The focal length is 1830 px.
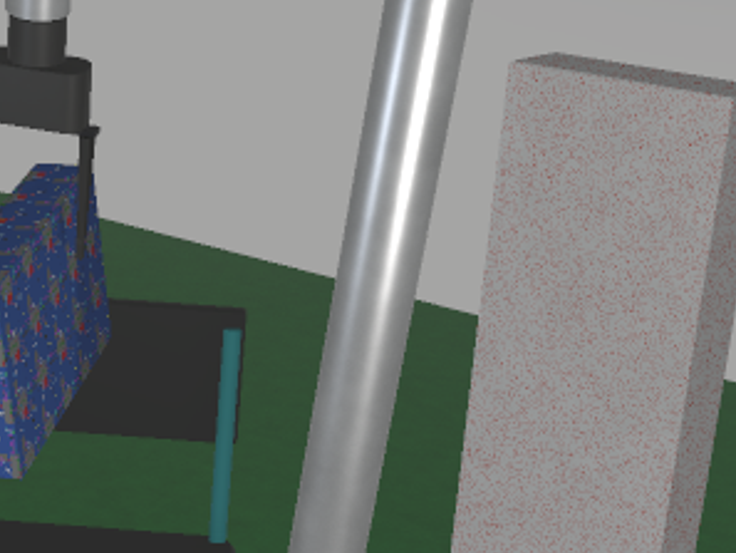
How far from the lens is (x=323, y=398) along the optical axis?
1303 millimetres

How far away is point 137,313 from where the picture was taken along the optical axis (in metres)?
2.834

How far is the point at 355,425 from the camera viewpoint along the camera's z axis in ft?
4.255

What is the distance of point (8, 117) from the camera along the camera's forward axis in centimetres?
160.8

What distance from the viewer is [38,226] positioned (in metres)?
1.664

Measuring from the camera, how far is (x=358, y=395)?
4.228 feet

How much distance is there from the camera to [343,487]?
131.5cm
